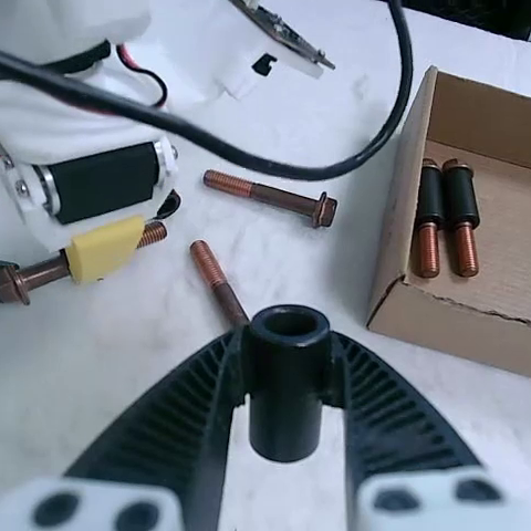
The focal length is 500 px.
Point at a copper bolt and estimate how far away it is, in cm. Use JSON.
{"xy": [322, 210], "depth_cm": 26.6}
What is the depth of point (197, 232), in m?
0.261
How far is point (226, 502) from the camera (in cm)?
19.5
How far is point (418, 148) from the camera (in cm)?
25.0
